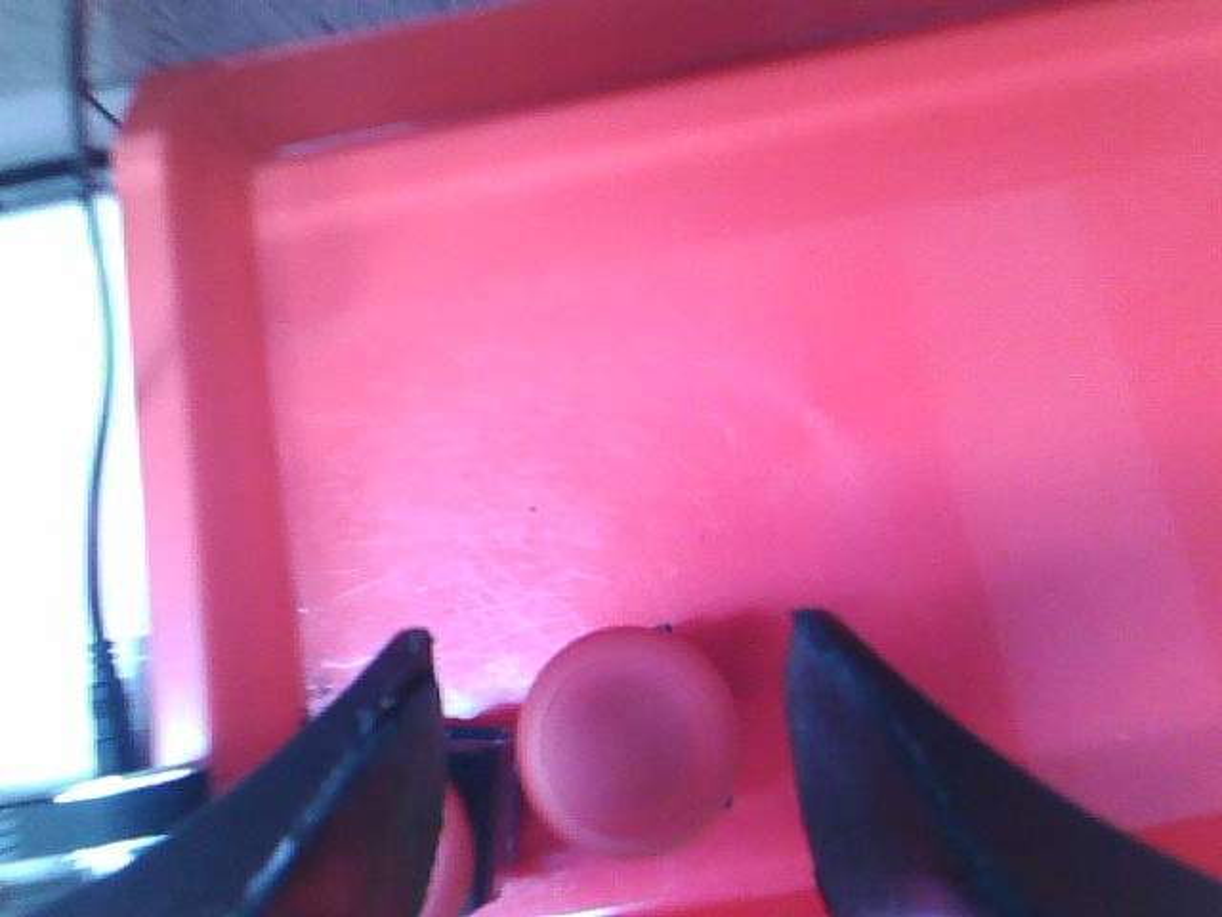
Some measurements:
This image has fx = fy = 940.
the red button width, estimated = 38 mm
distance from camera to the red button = 160 mm
